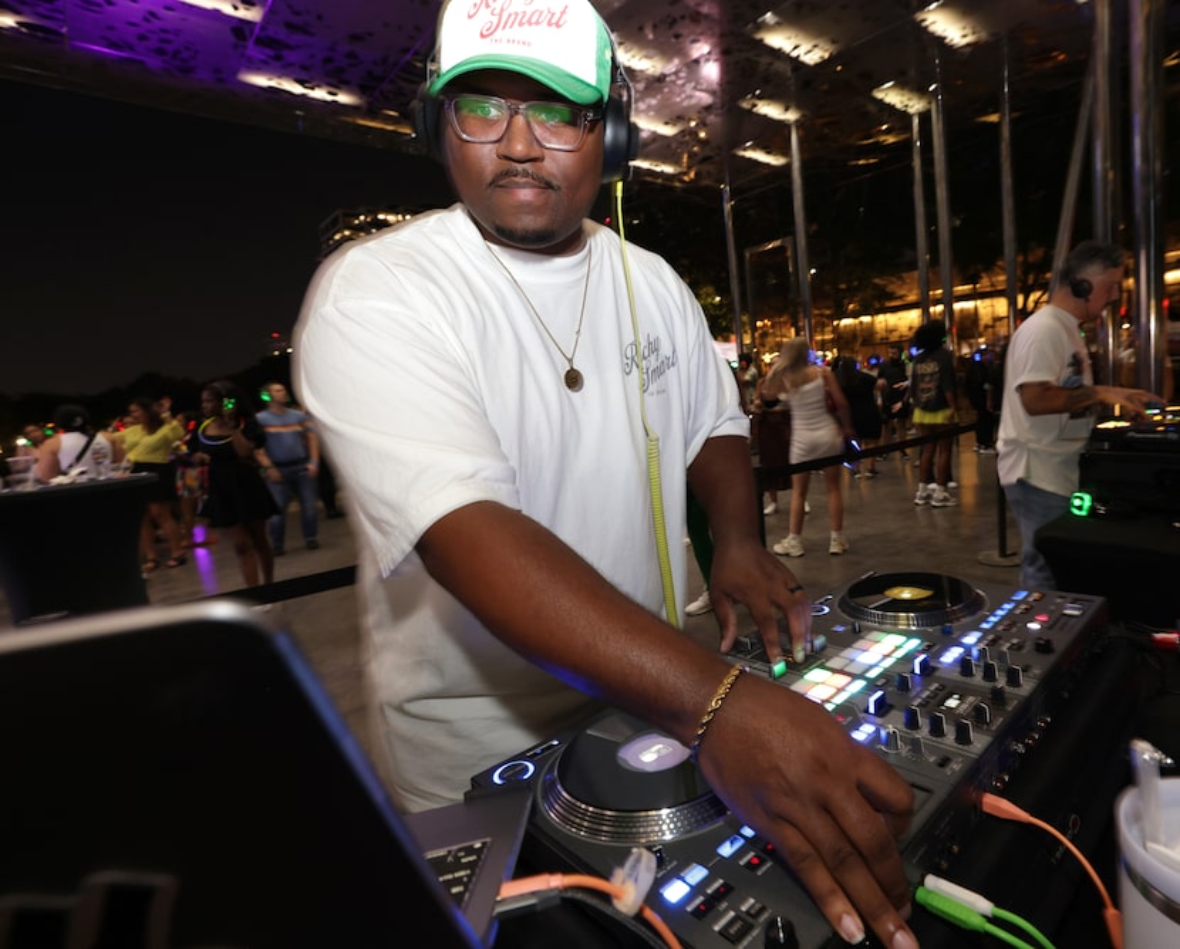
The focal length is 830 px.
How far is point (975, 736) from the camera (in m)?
0.627
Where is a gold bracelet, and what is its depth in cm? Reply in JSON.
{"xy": [715, 706], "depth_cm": 53.3}
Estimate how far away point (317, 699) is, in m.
0.309
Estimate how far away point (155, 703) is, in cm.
30.2
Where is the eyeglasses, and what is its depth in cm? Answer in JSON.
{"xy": [536, 114], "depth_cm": 82.6}
